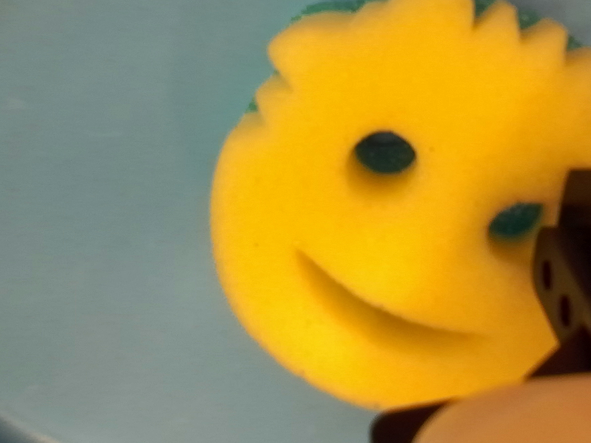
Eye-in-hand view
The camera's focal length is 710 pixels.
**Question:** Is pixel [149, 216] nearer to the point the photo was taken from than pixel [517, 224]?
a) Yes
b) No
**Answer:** b)

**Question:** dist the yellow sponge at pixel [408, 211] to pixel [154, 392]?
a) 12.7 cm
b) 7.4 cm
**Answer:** a)

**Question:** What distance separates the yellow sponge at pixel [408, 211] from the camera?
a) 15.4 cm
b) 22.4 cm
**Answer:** a)

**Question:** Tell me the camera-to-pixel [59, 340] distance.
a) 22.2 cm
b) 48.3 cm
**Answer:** a)

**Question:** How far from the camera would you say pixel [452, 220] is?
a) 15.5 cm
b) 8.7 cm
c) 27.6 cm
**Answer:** a)

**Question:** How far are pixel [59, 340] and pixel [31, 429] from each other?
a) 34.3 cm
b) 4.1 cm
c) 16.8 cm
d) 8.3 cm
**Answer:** b)

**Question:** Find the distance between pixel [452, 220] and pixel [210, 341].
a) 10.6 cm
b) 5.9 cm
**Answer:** a)

